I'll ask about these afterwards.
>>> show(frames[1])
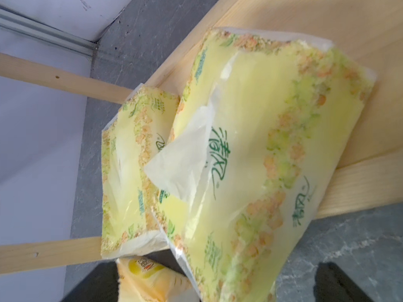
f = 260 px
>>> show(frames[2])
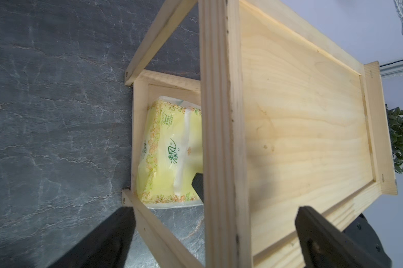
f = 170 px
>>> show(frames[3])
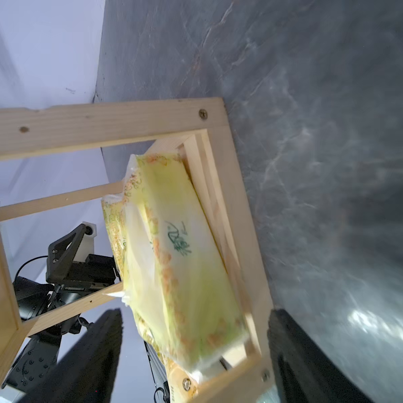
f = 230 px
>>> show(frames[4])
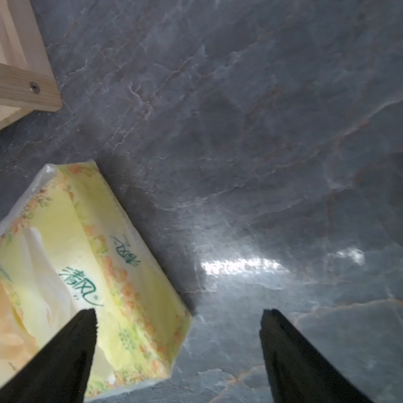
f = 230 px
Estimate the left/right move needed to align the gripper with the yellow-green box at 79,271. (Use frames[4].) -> left by 57 mm
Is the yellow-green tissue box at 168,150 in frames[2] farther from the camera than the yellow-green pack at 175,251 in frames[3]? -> yes
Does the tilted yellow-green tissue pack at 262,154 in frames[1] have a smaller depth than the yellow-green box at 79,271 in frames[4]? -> yes
